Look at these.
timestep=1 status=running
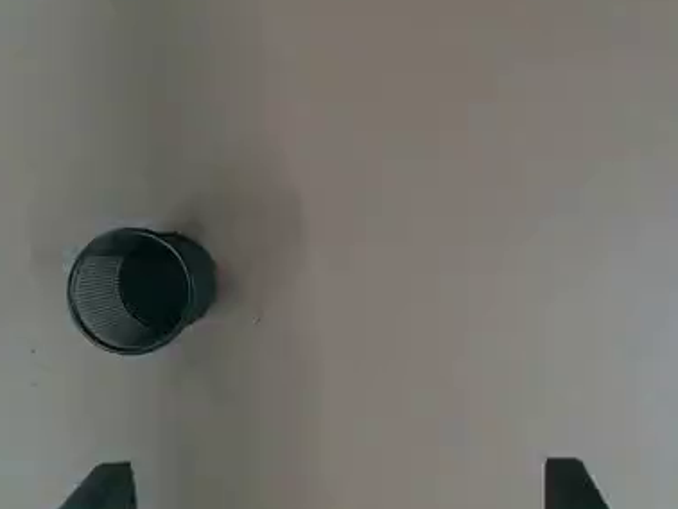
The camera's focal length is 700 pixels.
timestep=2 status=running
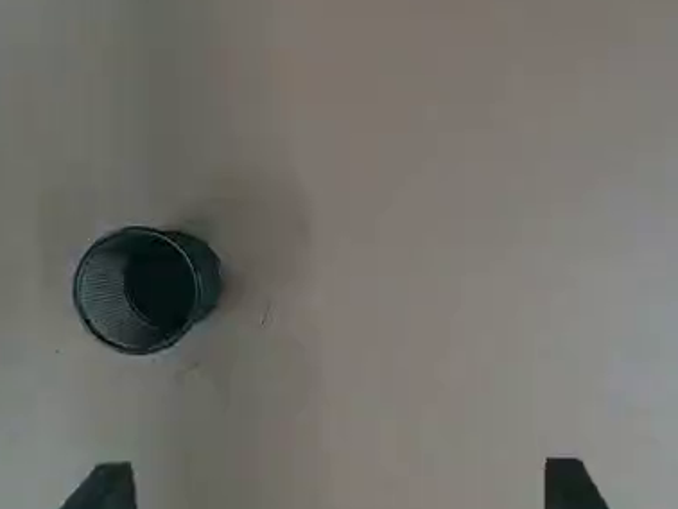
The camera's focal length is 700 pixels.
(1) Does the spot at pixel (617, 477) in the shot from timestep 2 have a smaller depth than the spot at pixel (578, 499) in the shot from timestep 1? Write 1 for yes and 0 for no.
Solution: 0
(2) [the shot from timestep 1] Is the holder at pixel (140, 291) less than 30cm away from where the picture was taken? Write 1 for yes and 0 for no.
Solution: 0
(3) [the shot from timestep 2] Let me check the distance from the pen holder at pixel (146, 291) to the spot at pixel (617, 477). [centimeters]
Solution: 42.2cm.
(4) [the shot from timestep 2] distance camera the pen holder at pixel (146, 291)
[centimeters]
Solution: 58.9cm.
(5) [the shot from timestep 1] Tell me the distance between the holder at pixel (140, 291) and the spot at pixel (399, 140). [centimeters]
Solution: 24.9cm.
